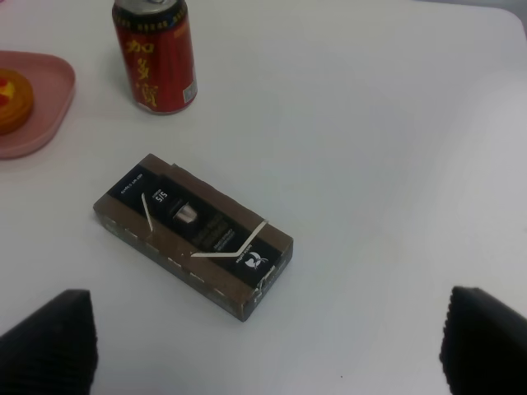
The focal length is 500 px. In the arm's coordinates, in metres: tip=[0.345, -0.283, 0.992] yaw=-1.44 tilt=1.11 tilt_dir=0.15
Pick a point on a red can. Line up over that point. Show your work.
Red can: pixel (152, 28)
Going straight down, the gripper lands: below the image
Error right in the image ~ -0.091 m
Error up in the image ~ 0.328 m
Image right, in the arm's axes = (cos(yaw), sin(yaw)) = (cos(-1.44), sin(-1.44)) = (0.130, -0.991)
Image up, in the arm's axes = (-sin(yaw), cos(yaw)) = (0.991, 0.130)
Move = error right * image right + error up * image up = -0.091 * (0.130, -0.991) + 0.328 * (0.991, 0.130) = (0.313, 0.133) m
New position = tip + move = (0.345, -0.283) + (0.313, 0.133) = (0.658, -0.150) m
Distance to move = sqrt(0.313**2 + 0.133**2) = 0.340 m
Lined up already (within 0.02 m)? 0.340 >= 0.02, so no
